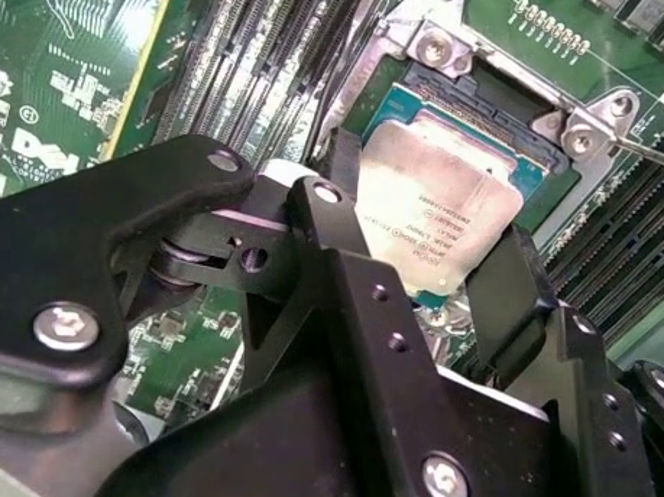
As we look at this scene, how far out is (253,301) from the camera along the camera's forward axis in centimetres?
11.7

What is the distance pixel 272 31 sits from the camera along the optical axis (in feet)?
0.480

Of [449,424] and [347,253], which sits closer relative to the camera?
[449,424]

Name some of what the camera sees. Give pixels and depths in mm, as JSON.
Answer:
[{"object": "green board", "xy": [78, 77], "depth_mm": 161}, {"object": "cpu", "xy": [441, 214], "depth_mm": 155}, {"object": "open socket", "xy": [496, 85], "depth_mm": 147}]

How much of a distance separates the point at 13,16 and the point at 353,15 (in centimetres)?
8.9

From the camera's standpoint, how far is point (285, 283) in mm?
115

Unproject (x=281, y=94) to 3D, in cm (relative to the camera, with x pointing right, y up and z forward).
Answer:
(-1.3, 4.1, 15.5)

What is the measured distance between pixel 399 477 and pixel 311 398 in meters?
0.017

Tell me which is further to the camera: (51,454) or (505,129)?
(505,129)

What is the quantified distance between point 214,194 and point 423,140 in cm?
6.6

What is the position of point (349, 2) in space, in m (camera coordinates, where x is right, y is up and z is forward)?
(0.004, 0.061, 0.141)

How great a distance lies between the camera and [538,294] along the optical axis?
128mm

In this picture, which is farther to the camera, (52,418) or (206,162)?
(206,162)

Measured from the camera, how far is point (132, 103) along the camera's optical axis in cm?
12.8

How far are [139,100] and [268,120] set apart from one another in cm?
3.7

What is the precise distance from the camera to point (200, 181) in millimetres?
102

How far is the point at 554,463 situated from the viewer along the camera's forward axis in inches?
3.30

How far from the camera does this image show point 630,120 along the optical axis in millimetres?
148
